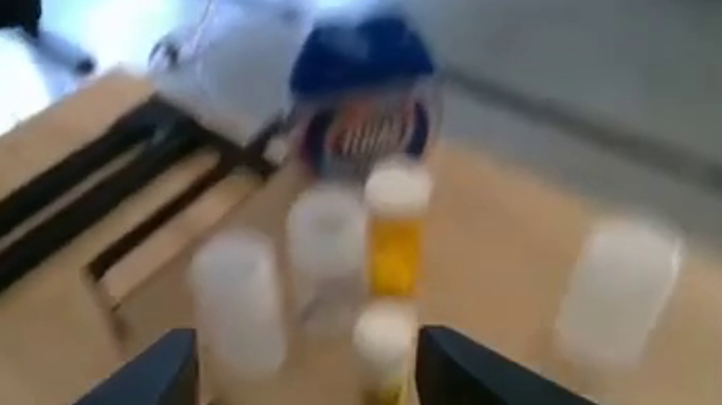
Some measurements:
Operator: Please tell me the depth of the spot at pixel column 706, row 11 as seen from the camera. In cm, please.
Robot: About 241.2 cm
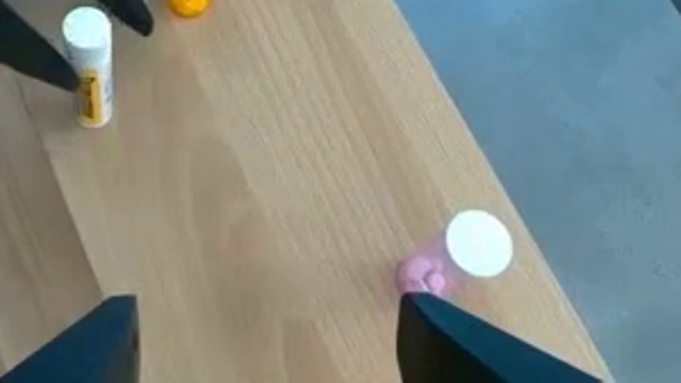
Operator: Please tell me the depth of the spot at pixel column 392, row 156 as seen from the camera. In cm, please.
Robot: About 37.0 cm
